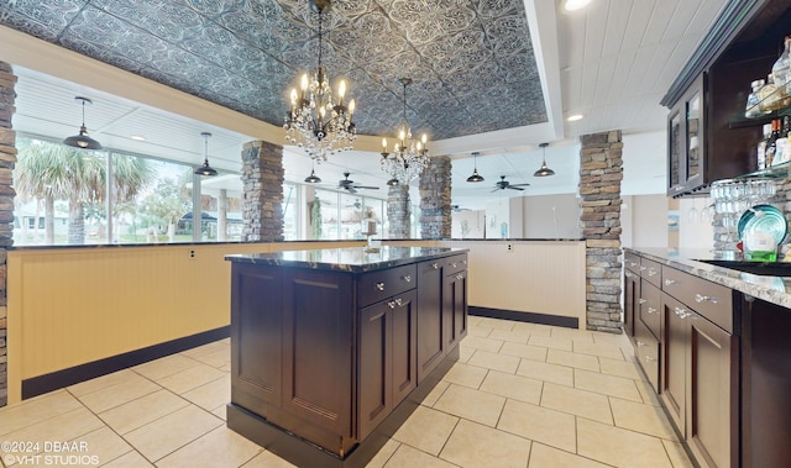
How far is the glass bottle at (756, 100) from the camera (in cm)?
176.6
